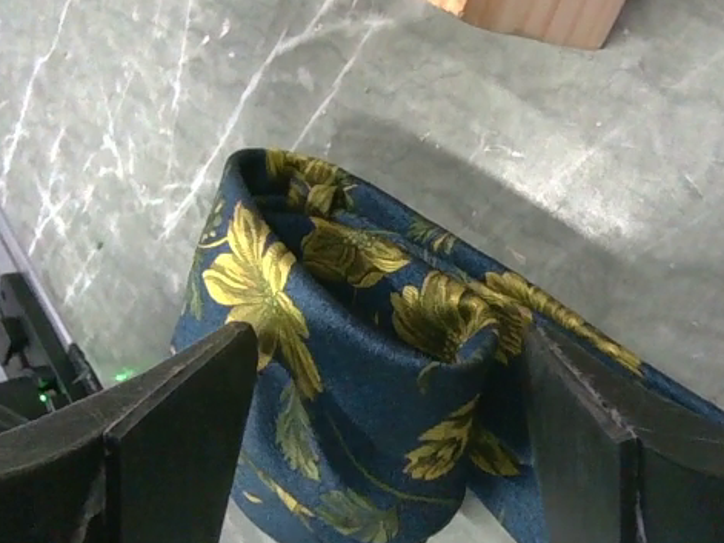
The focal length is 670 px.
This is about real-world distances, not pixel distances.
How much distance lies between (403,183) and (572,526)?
0.10 m

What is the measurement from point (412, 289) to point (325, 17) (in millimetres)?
92

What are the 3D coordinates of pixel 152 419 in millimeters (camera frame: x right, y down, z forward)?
(-29, 21, 96)

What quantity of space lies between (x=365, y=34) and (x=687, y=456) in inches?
5.86

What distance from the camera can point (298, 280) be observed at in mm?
144

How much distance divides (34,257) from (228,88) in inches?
9.26

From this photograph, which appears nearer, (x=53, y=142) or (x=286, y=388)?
(x=286, y=388)

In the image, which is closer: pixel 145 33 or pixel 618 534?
pixel 618 534

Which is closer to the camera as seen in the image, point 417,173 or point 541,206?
point 541,206

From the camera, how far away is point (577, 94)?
0.14 metres

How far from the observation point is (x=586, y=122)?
0.462 feet

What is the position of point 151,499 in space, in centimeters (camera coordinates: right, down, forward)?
(-2.9, 3.1, 9.5)

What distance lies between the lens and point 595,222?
0.468ft

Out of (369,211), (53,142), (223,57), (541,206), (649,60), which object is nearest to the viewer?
(649,60)

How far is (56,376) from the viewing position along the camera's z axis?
378mm

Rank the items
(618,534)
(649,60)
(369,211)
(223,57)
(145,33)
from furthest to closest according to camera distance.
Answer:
(145,33) > (223,57) > (369,211) > (649,60) > (618,534)

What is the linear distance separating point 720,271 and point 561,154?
0.04m

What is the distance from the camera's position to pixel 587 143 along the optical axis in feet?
0.46

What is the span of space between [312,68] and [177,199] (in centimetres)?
9.9

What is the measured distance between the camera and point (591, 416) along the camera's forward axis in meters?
0.09

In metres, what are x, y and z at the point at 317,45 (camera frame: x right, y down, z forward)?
(-0.013, -0.068, 0.201)

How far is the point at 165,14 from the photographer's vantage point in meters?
0.26

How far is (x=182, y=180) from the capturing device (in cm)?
27.1
